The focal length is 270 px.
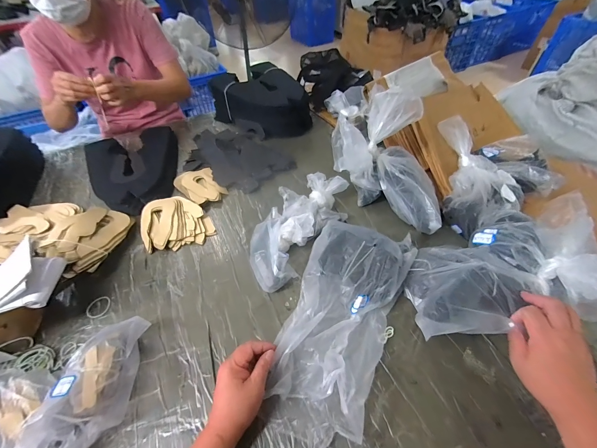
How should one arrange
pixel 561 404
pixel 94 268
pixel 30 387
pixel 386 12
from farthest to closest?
pixel 386 12 → pixel 94 268 → pixel 30 387 → pixel 561 404

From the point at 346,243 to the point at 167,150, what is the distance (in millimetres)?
616

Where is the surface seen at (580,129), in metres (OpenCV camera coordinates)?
(0.819, -0.275, 0.773)

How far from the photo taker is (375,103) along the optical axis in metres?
0.536

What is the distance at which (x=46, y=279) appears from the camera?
1.422ft

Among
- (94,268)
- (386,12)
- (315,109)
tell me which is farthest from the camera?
(386,12)

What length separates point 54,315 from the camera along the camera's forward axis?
1.646 feet

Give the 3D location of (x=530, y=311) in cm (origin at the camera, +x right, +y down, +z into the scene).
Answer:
(30.7, 11.5, 35.0)

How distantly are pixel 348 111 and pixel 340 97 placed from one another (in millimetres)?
58

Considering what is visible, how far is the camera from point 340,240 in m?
0.493

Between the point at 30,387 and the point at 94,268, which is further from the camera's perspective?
the point at 94,268

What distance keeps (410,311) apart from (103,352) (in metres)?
0.499

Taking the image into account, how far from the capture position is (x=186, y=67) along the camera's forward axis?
1.909 metres

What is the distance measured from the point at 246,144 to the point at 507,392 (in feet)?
2.530

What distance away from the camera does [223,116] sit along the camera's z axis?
0.915m

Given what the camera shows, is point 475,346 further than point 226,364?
Yes

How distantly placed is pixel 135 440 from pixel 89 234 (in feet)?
1.294

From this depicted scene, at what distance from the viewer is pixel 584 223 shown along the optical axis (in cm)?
40.9

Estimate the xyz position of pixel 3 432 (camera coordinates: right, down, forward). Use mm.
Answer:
(-369, 261, 332)

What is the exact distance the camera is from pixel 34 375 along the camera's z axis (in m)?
0.385

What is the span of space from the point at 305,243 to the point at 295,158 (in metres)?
0.316

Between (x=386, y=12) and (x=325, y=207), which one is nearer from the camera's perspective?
(x=325, y=207)

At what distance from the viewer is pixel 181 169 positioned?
30.19 inches
